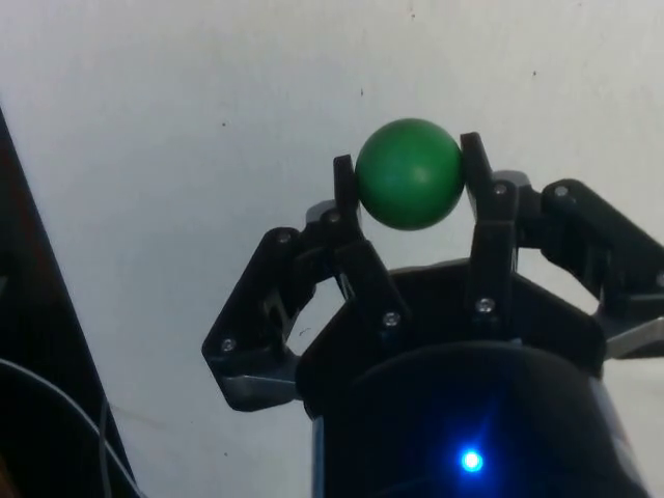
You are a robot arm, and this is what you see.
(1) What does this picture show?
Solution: A black two-fingered robot gripper with a glowing blue light holds a shiny green ball above a white surface, with a dark area and a pale cable at the left.
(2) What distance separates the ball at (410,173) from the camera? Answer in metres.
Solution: ~0.196 meters
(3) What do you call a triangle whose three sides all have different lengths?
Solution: A scalene triangle
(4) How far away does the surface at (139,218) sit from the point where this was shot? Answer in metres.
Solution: ~0.568 meters
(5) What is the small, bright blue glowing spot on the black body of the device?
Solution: An indicator light
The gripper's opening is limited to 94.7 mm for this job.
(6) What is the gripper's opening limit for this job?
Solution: The gripper's opening is limited to 94.7 mm.
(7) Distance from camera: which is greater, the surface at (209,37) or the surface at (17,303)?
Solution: the surface at (17,303)
